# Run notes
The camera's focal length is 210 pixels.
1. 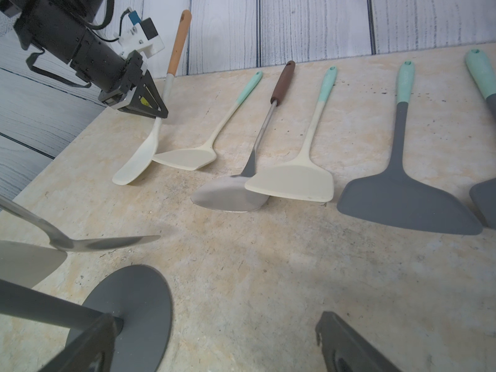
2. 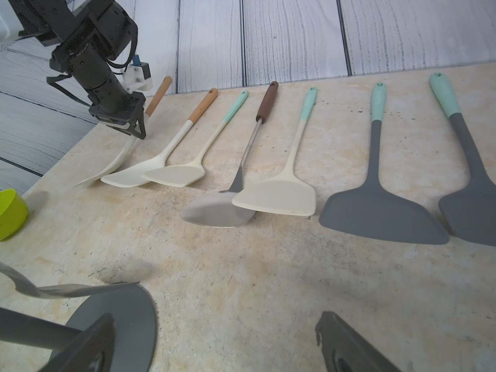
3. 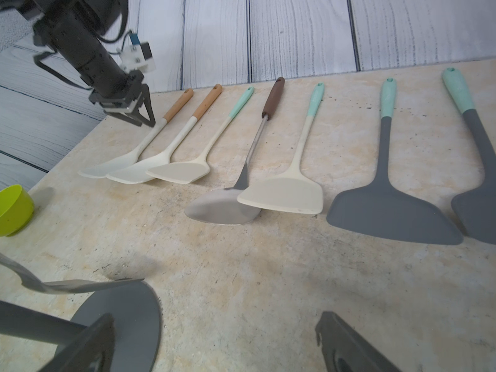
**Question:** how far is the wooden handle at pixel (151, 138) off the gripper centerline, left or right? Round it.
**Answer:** 0.16 m to the left.

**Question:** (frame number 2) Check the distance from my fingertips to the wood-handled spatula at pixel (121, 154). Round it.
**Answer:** 0.45 m.

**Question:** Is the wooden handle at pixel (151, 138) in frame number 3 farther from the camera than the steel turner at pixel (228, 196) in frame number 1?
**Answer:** Yep.

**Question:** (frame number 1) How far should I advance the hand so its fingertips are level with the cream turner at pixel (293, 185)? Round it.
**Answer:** 0.15 m.

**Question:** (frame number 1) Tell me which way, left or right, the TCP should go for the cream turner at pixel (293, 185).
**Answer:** Right.

